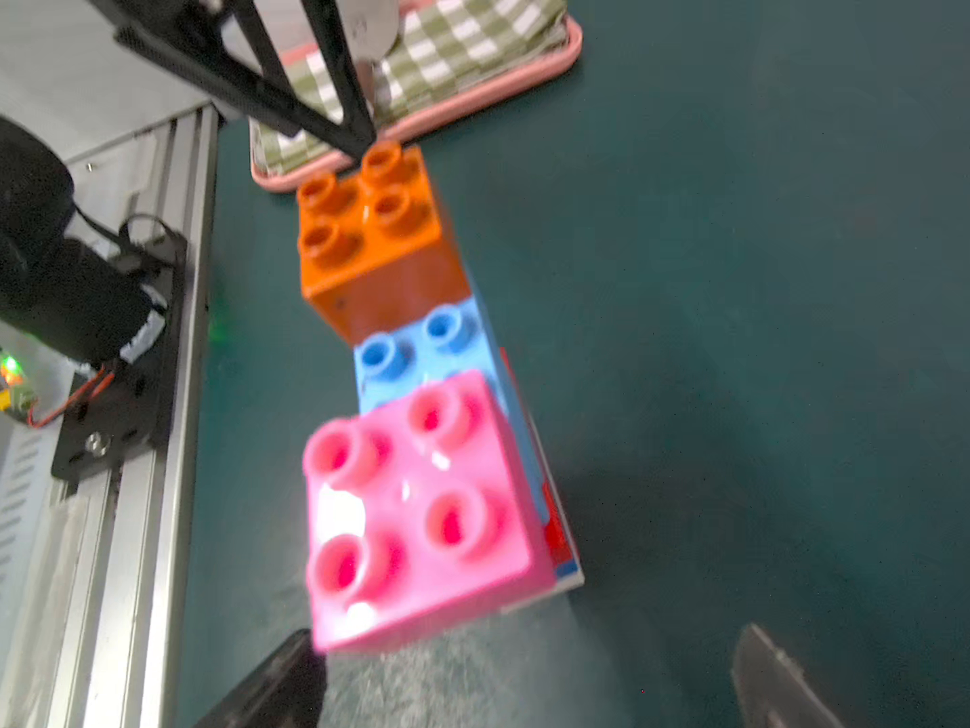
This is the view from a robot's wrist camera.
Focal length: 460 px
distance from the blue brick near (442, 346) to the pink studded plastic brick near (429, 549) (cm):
4.4
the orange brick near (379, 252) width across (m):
0.034
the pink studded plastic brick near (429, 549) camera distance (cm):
6.4
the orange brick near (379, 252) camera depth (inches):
3.9
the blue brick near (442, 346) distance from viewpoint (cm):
9.5
